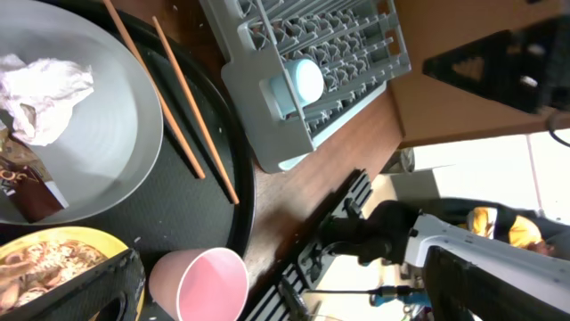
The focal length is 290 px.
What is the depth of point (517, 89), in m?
0.22
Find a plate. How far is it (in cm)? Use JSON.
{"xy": [100, 160], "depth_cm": 28.0}
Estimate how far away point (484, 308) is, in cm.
6.7
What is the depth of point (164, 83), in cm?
33.9
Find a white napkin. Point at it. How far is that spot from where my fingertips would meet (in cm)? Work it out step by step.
Where the fingertips would meet: pixel (282, 263), depth: about 9.5 cm
White napkin: pixel (44, 87), depth: about 22.3 cm
Forward = object depth - fingertip depth = 22.3 - 9.5 = 12.8 cm
Right of the fingertips: about -18.6 cm
Down from the fingertips: about -9.1 cm
Distance = sqrt(forward^2 + right^2 + down^2) = sqrt(12.8^2 + (-18.6)^2 + (-9.1)^2) = 24.3 cm
